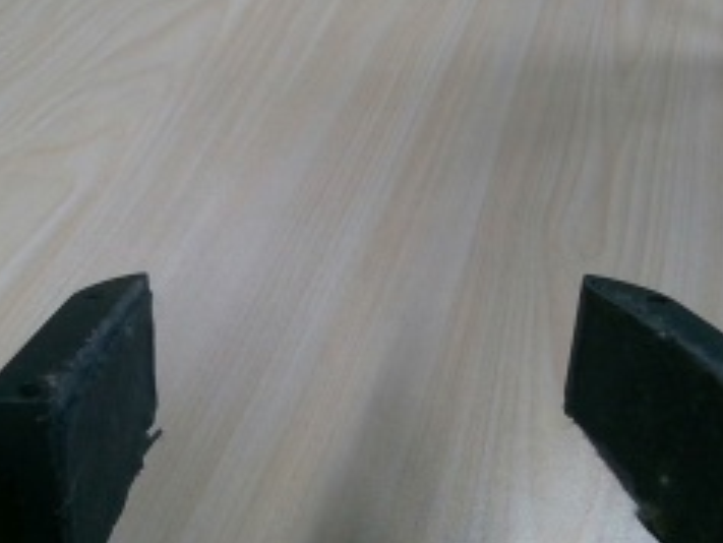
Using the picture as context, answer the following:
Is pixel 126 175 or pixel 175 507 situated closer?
pixel 175 507

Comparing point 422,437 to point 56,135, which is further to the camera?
point 56,135

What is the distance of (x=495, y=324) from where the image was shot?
0.19m

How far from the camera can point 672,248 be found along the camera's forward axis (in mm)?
219

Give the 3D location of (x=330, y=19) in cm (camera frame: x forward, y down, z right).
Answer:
(28.3, -10.7, -1.4)

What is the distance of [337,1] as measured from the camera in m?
0.29

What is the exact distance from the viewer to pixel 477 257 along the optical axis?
0.679ft

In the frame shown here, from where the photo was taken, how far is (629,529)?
0.16 meters

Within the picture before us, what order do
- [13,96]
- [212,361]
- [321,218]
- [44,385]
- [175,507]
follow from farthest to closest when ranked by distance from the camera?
1. [13,96]
2. [321,218]
3. [212,361]
4. [175,507]
5. [44,385]

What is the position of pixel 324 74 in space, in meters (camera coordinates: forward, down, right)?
(0.258, -0.076, -0.015)

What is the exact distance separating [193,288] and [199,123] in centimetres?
7.4

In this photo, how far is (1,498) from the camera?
0.220ft

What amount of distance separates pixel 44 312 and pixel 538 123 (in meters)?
0.18

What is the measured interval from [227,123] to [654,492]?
18.8cm

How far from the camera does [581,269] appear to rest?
20.9 centimetres

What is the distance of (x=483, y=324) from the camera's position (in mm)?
191

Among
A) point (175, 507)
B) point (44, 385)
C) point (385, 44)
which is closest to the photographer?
point (44, 385)

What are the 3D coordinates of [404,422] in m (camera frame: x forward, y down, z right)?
(0.169, 0.038, 0.010)

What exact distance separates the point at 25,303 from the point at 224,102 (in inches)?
4.12

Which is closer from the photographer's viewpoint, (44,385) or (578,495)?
(44,385)

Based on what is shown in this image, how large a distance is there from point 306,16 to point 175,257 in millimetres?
141

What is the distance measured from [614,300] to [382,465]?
8.4 cm

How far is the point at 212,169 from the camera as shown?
218mm
